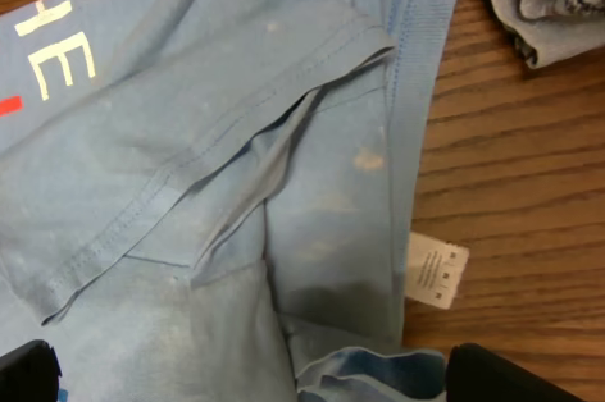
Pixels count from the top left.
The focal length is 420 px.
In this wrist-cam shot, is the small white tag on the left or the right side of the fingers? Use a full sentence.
For alignment with the small white tag, the direction of travel is right.

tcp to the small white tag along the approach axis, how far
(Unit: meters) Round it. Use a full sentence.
The fingertips would draw level with the small white tag after a forward move of 0.07 m.

